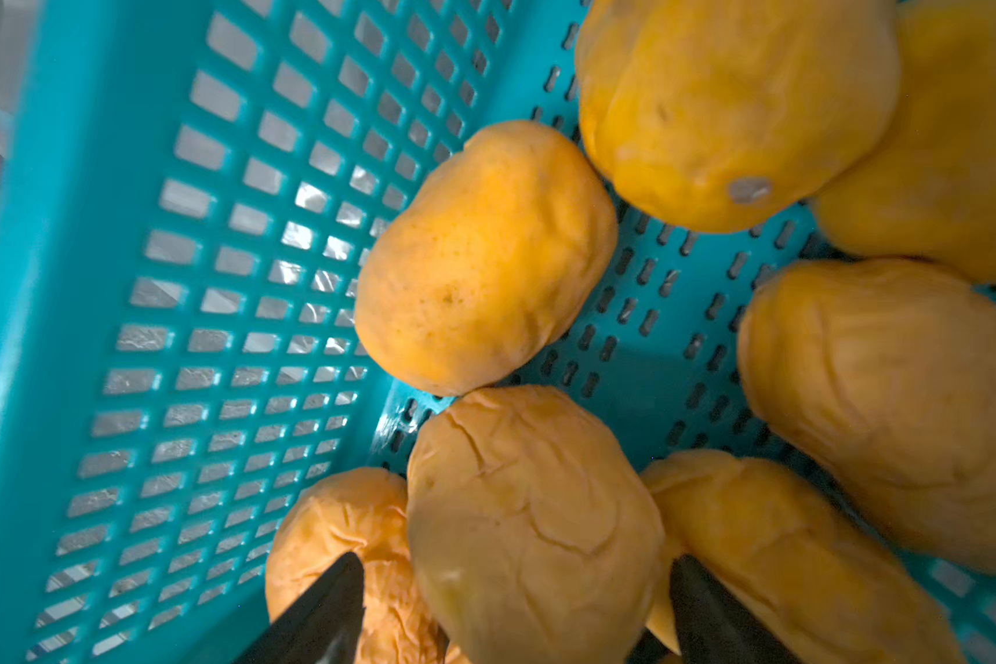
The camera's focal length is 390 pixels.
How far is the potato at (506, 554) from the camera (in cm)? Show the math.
Real size ≈ 5.5 cm
Edges: (429, 603), (636, 475)
Size in the image = √((636 - 429)² + (603 - 475)²) = 243 px
Depth = focal length · real size / size in the image = 390 · 5.5 / 243 = 8.8 cm
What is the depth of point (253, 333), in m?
0.116
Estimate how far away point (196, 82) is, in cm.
7.5
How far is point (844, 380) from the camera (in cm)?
9.0
